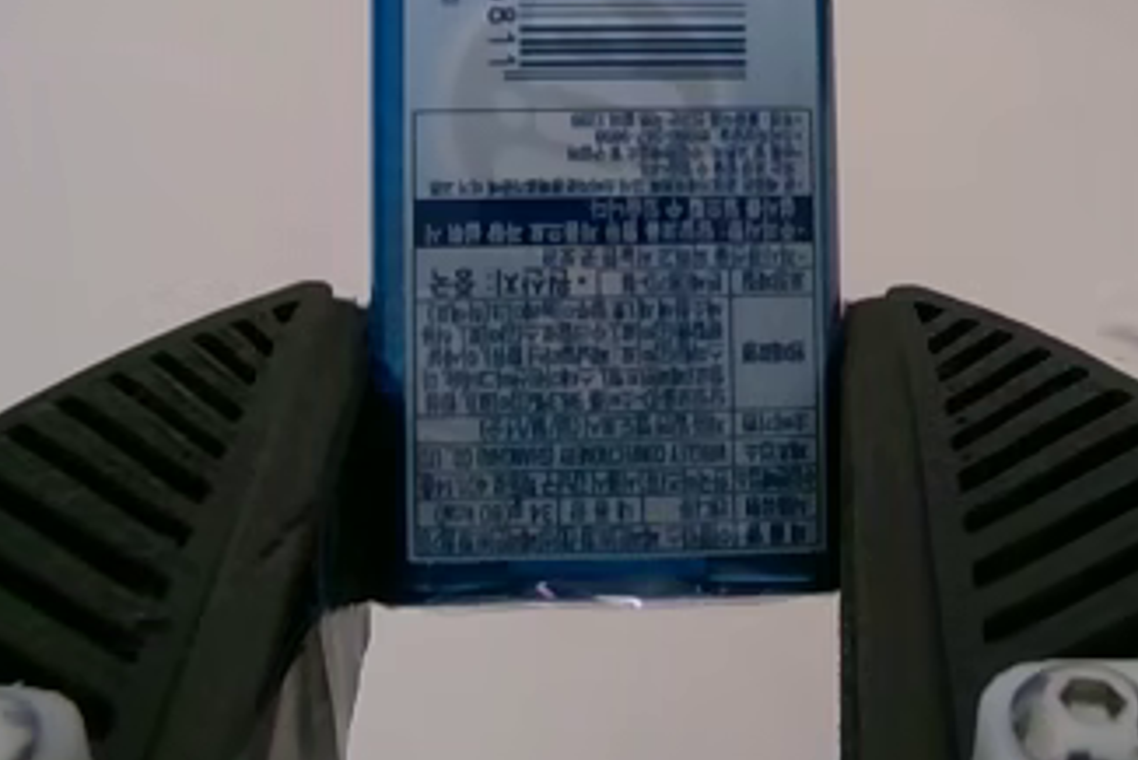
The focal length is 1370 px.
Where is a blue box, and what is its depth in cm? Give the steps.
Location: (611, 138)
Edges: (372, 141), (831, 141)
Size in the image = 831 - 372 = 459 px
Physical size ≈ 3.9 cm
Distance from the camera = focal length × physical size / size in the image = 1370 × 3.9 / 459 = 11.6 cm
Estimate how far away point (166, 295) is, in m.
0.28
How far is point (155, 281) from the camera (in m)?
0.28
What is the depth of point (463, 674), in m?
0.30
